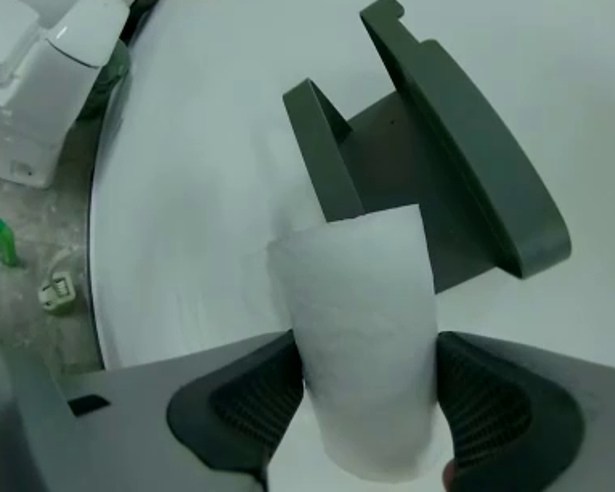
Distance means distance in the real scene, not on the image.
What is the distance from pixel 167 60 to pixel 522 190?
2.602ft

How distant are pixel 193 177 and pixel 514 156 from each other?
1.273ft

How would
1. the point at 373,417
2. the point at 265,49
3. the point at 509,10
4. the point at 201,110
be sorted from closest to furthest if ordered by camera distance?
the point at 373,417
the point at 509,10
the point at 265,49
the point at 201,110

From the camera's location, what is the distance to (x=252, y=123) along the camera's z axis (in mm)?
287

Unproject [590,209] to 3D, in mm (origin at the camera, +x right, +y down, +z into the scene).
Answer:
(191, -18, 96)

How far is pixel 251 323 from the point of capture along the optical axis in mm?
272

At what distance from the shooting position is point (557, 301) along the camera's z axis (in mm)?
111

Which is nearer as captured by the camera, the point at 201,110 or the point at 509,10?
the point at 509,10

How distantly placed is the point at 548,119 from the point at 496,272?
126 mm

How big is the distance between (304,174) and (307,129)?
0.101 metres

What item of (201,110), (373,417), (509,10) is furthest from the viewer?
(201,110)

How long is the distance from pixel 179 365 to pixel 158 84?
27.70 inches

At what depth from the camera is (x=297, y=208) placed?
0.782 feet

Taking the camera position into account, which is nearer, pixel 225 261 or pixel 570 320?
pixel 570 320

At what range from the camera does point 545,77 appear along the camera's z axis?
10.5 cm

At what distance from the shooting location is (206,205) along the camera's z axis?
0.331 metres

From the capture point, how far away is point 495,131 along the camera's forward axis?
0.066 meters

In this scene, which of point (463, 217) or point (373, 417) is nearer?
point (373, 417)

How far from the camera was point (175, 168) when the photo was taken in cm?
38.8

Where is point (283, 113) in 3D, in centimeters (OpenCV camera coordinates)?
(-3.3, -15.2, 26.0)

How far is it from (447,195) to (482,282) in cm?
6.9

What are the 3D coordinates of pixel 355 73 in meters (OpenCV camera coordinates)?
(0.042, -0.174, 0.204)

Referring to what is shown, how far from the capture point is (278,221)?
0.828ft
